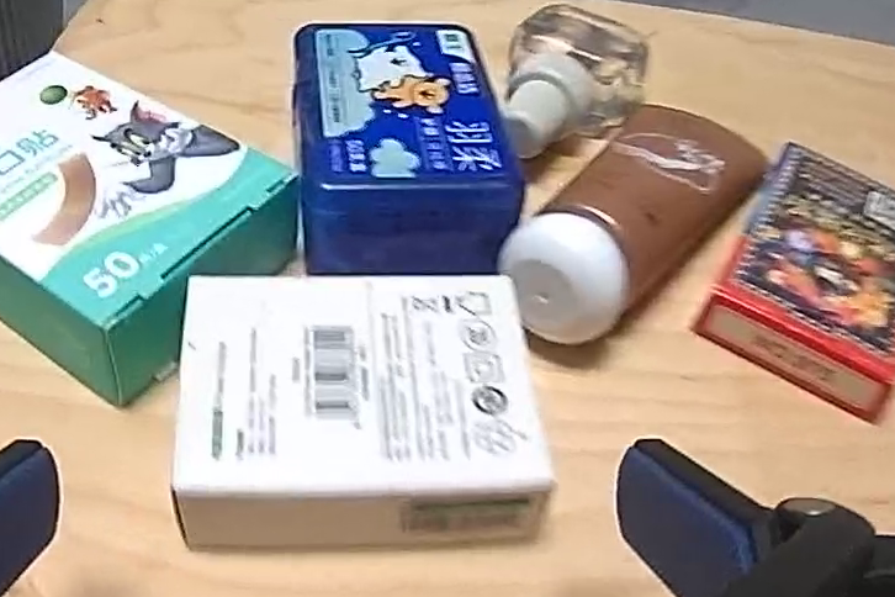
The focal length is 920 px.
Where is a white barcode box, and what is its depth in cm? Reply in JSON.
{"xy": [363, 403], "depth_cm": 18.5}
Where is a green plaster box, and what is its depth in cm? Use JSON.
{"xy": [85, 218], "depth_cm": 21.5}
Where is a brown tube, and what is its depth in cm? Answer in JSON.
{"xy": [640, 218], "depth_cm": 22.7}
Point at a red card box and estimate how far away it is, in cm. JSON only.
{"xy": [819, 280], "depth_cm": 22.7}
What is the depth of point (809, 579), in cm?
7.7
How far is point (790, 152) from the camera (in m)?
0.271
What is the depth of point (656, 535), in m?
0.118
